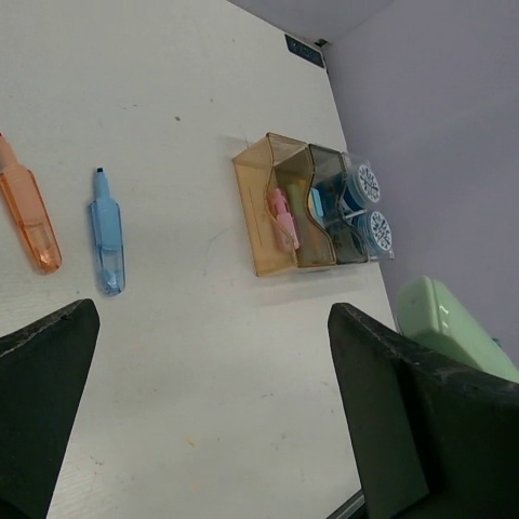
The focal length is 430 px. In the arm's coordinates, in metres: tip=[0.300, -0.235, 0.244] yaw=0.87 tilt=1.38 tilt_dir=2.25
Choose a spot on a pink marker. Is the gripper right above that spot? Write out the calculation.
Pink marker: pixel (279, 202)
Spot straight below the gripper: (1, 378)
Offset right in the image: about 0.278 m
Offset up in the image: about 0.248 m
Image right, in the arm's axes = (cos(yaw), sin(yaw)) = (cos(0.87), sin(0.87)) = (0.645, 0.764)
Image up, in the arm's axes = (-sin(yaw), cos(yaw)) = (-0.764, 0.645)
Move = offset right * image right + offset up * image up = 0.278 * (0.645, 0.764) + 0.248 * (-0.764, 0.645) = (-0.010, 0.372) m
New position = tip + move = (0.300, -0.235) + (-0.010, 0.372) = (0.290, 0.137) m
Length of the move = sqrt((-0.010)^2 + 0.372^2) = 0.372 m
Lined up (within 0.02 m)? 0.372 >= 0.02, so no
